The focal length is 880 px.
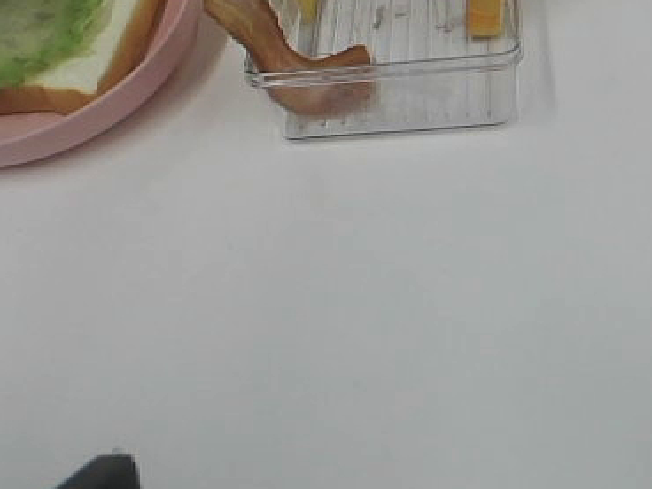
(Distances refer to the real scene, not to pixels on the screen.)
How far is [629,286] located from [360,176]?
14.3 cm

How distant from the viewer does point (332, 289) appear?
1.327ft

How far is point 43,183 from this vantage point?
1.581ft

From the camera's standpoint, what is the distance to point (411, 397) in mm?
363

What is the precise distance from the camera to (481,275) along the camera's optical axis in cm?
39.3

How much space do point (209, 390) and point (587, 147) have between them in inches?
8.34

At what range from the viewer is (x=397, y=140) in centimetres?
45.2

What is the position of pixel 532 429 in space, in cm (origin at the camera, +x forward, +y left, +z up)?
(34.4, -8.2, -7.3)

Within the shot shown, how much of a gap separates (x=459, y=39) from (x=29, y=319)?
10.44 inches

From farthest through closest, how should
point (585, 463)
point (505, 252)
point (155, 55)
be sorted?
point (155, 55) > point (505, 252) > point (585, 463)

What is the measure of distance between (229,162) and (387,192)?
0.088 metres

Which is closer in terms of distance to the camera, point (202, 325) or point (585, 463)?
point (585, 463)

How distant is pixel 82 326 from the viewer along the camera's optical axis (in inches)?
16.55

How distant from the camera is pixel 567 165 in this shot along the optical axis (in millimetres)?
421

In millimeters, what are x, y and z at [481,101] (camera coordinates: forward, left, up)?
(435, -77, 70)

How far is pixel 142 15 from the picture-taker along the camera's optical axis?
522mm

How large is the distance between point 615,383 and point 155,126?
28.1cm

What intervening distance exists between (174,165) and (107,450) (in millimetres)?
159

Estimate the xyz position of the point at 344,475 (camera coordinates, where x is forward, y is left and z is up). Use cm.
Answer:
(34.9, -0.7, -9.2)

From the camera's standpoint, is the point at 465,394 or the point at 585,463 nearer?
the point at 585,463

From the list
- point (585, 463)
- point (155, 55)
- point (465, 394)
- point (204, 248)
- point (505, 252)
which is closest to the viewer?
point (585, 463)

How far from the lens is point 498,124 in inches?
17.51

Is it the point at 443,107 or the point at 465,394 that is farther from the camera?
the point at 443,107
